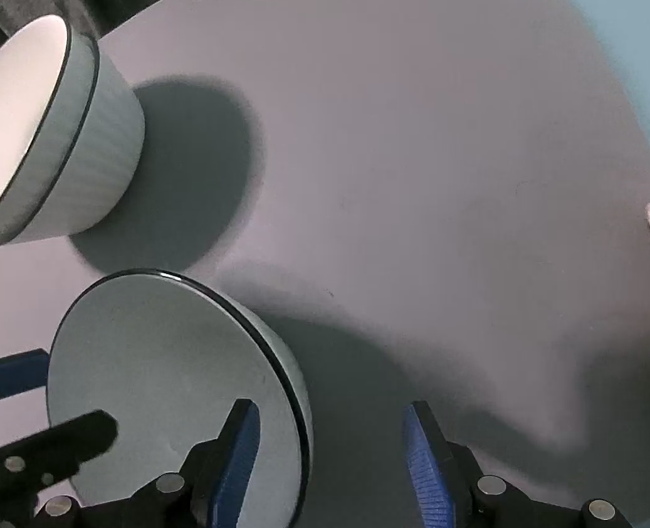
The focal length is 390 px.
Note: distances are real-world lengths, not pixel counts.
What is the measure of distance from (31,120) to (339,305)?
13.7 centimetres

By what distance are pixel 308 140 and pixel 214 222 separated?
0.055m

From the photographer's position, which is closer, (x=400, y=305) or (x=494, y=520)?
(x=494, y=520)

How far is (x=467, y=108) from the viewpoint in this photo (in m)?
0.149

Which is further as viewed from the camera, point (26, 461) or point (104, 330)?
point (104, 330)

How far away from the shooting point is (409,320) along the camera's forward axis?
144mm

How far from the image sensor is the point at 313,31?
16.7cm

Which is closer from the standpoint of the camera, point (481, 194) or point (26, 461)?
point (26, 461)

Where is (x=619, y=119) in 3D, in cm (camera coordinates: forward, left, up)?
(13.3, -13.5, 7.3)

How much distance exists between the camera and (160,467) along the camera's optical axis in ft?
0.349

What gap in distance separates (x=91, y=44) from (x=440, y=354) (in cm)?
18.7

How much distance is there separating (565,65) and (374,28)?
92 mm

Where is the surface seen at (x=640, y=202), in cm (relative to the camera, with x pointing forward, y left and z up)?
(12.8, -13.8, 3.3)

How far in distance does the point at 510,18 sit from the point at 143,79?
0.642 ft

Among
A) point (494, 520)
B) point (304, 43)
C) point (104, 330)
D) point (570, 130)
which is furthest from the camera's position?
point (304, 43)

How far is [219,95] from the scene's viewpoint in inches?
6.80

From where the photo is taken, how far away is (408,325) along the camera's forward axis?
0.144m

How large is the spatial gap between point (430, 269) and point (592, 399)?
8.9 cm

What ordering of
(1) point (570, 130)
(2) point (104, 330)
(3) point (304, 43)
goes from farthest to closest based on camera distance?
(3) point (304, 43), (1) point (570, 130), (2) point (104, 330)

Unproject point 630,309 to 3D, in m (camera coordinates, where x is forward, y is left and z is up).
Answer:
(0.125, -0.128, -0.014)

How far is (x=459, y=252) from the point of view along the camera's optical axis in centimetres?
14.4

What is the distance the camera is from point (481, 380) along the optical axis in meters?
0.136

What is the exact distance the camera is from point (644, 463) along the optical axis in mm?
113
